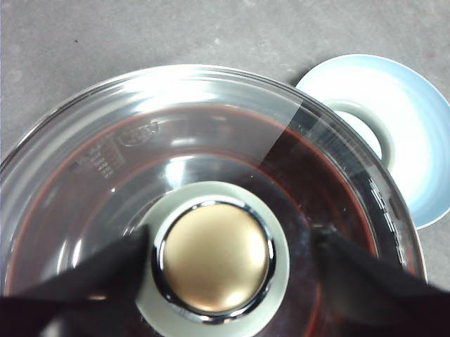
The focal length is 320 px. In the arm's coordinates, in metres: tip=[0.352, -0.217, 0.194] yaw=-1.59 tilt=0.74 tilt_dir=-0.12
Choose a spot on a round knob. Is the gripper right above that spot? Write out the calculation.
Round knob: at (216, 248)
Spot straight below the gripper: (230, 233)
Gap right in the image ≈ -0.007 m
Gap up in the image ≈ -0.008 m
Image right, in the arm's axes = (cos(yaw), sin(yaw)) = (cos(-1.59), sin(-1.59)) = (-0.019, -1.000)
Image up, in the arm's axes = (-sin(yaw), cos(yaw)) = (1.000, -0.019)
Move = gap right · image right + gap up · image up = -0.007 · (-0.019, -1.000) + (-0.008) · (1.000, -0.019) = (-0.008, 0.007) m
New position = tip + move = (0.352, -0.217) + (-0.008, 0.007) = (0.344, -0.210) m
Distance to move = √((-0.008)² + 0.007²) = 0.011 m
Lined up (within 0.02 m)? 0.011 < 0.02, so yes
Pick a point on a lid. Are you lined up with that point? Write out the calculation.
Lid: at (157, 147)
Spot straight below the gripper: (230, 233)
Gap right in the image ≈ -0.043 m
Gap up in the image ≈ 0.066 m
Image right, in the arm's axes = (cos(yaw), sin(yaw)) = (cos(-1.59), sin(-1.59)) = (-0.019, -1.000)
Image up, in the arm's axes = (-sin(yaw), cos(yaw)) = (1.000, -0.019)
Move = gap right · image right + gap up · image up = -0.043 · (-0.019, -1.000) + 0.066 · (1.000, -0.019) = (0.067, 0.042) m
New position = tip + move = (0.352, -0.217) + (0.067, 0.042) = (0.419, -0.175) m
Distance to move = √(0.067² + 0.042²) = 0.079 m
Lined up (within 0.02 m)? 0.079 ≥ 0.02, so no
